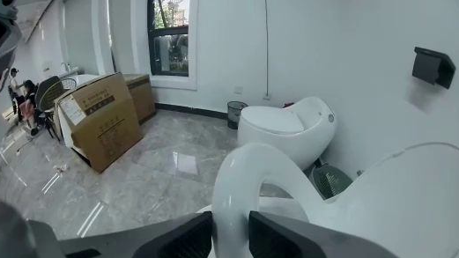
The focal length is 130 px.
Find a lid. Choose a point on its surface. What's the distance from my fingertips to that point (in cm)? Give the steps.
Where the fingertips would meet: pixel (223, 212), depth ≈ 10.7 cm
Lid: pixel (275, 120), depth ≈ 86.1 cm
Ahead = object depth − fingertip depth = 86.1 − 10.7 = 75.4 cm
Right of the fingertips ≈ 30.3 cm
Down from the fingertips ≈ -25.3 cm
Total distance = √(ahead² + right² + down²) = √(75.4² + 30.3² + (-25.3)²) = 85.1 cm
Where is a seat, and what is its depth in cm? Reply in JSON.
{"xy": [300, 129], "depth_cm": 78.2}
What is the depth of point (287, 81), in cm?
130.6
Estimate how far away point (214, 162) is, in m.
1.131
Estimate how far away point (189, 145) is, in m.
1.265
